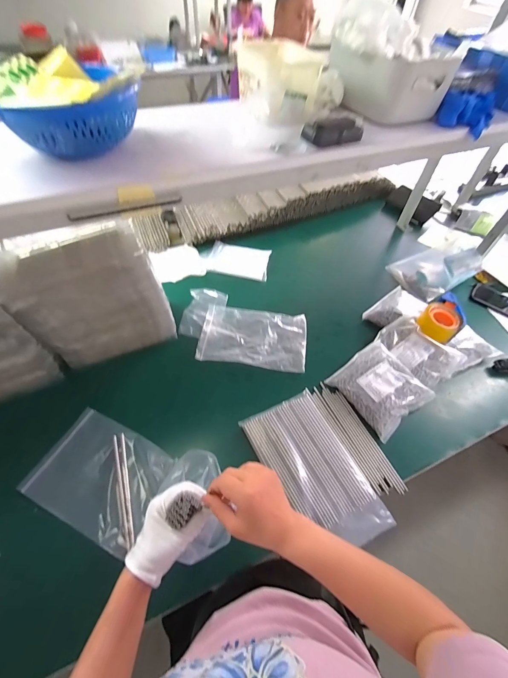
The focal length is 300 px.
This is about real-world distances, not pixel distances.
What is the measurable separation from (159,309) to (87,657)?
0.57m

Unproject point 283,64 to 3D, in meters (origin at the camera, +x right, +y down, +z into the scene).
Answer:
(0.047, -0.446, 0.492)

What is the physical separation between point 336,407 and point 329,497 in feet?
0.67

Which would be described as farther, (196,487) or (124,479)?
(124,479)

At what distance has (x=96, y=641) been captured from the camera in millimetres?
326

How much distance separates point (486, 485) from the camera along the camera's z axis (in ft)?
4.24

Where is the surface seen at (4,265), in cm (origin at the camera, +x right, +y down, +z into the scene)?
(-49.5, -14.6, 60.0)

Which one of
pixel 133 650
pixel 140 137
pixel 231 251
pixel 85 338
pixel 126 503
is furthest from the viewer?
pixel 231 251

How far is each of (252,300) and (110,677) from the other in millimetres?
819

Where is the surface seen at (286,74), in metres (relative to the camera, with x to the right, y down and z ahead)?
(0.053, -0.438, 0.501)

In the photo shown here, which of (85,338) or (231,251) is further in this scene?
(231,251)

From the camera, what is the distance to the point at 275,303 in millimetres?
963

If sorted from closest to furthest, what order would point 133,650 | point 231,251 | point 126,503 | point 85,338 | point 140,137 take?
point 133,650 → point 140,137 → point 126,503 → point 85,338 → point 231,251

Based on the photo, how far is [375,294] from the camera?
98.4 cm

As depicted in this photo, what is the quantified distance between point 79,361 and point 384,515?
751 mm

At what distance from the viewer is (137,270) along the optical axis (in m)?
0.62

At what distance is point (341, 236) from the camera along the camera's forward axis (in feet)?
4.02

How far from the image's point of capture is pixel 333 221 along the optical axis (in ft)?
4.13

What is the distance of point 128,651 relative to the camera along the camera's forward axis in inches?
13.21

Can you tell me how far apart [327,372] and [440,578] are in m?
1.25

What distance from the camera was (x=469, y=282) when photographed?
995 millimetres

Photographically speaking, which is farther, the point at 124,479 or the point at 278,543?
the point at 124,479

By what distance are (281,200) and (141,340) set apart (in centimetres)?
69.1
